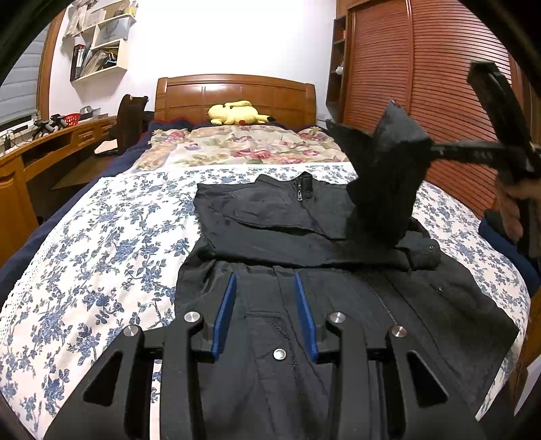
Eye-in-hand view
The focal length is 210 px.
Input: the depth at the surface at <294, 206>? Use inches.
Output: 18.5
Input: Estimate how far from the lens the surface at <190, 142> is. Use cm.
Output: 106.5
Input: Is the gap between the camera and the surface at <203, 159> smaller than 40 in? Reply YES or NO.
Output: YES.
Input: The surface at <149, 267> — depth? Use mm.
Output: 279
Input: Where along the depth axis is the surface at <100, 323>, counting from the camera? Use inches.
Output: 7.1
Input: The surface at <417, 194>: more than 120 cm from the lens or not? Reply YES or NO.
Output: NO.
